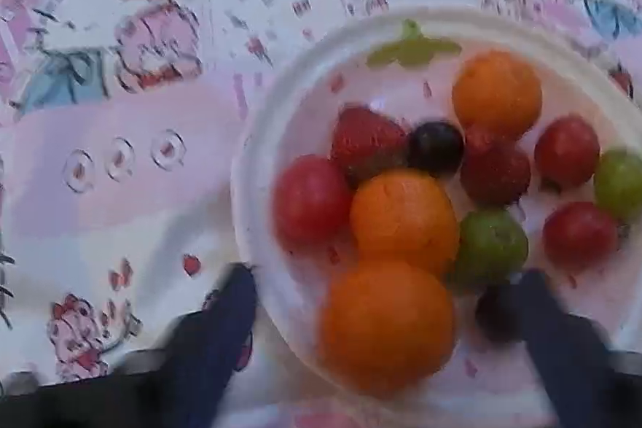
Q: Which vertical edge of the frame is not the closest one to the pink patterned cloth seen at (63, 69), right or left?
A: right
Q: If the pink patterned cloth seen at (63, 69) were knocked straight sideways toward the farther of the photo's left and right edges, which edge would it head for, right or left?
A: right
